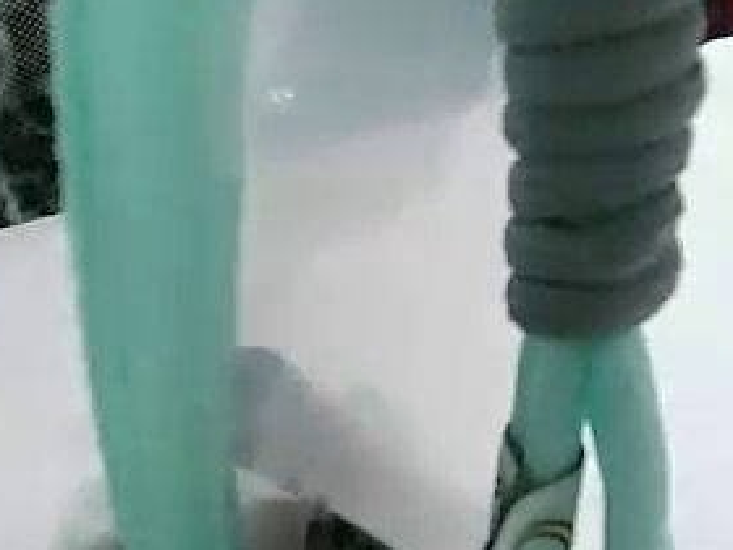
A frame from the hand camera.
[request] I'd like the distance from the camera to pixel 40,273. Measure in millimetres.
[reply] 328 mm
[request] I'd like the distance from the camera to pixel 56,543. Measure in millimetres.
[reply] 261 mm
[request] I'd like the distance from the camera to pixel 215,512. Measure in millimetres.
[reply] 113 mm
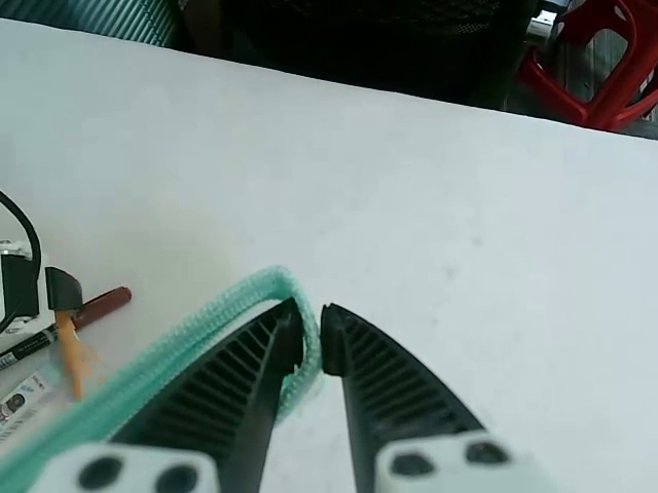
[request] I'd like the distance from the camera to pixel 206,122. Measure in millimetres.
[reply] 383 mm
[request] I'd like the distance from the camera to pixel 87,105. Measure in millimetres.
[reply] 392 mm
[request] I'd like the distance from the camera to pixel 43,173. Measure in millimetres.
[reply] 373 mm
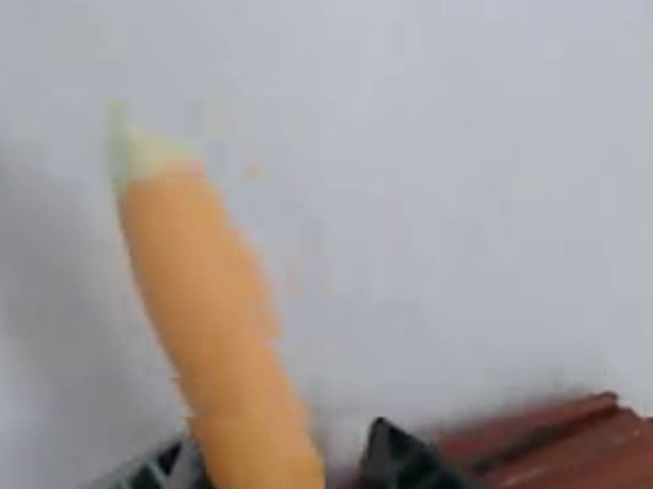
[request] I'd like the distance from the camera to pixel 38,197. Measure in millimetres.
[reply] 125 mm
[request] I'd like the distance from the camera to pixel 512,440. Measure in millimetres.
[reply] 135 mm
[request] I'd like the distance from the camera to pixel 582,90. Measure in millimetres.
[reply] 126 mm
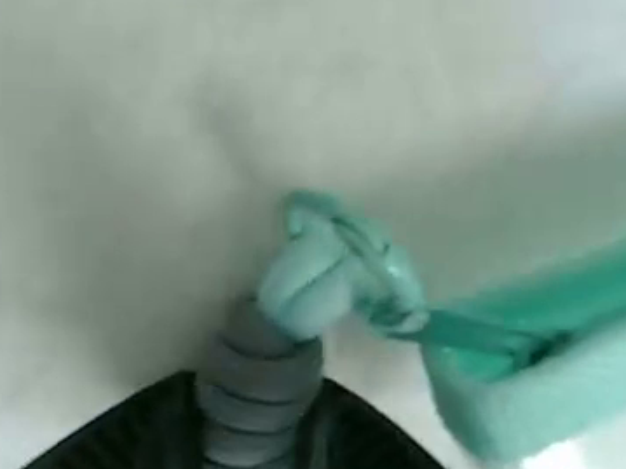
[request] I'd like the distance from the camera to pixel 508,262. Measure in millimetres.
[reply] 144 mm
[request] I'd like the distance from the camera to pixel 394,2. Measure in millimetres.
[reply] 125 mm
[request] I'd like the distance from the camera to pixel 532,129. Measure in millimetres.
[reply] 137 mm
